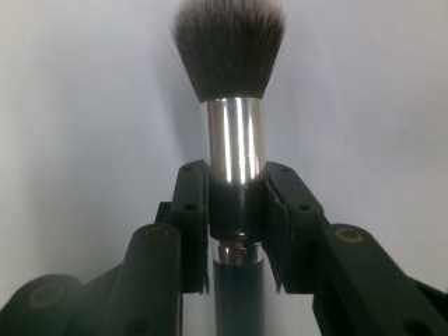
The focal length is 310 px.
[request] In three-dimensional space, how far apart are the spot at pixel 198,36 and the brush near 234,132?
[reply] 1.1 inches
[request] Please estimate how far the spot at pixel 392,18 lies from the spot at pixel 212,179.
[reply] 4.8 inches
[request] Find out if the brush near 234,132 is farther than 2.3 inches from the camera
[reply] Yep
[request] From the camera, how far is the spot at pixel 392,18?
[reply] 5.7 inches
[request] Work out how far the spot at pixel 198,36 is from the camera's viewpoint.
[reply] 3.3 inches
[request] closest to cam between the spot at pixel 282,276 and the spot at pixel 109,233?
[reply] The spot at pixel 282,276
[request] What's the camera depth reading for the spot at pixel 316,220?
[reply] 2.9 inches
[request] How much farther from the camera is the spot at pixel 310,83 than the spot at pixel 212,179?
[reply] 2.0 inches
